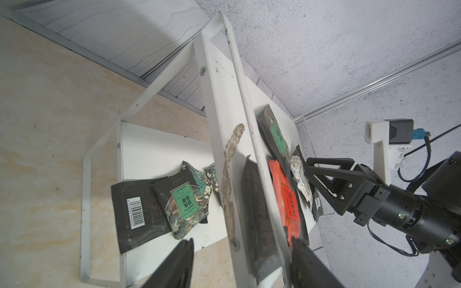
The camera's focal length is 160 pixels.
Where does the green label @ (183, 194) sit, left or right, with respect to the gripper?
[A] left
[B] right
[A]
how far ahead along the gripper direction is the green label @ (183, 194)
[A] 141 mm
[B] 285 mm
[A]
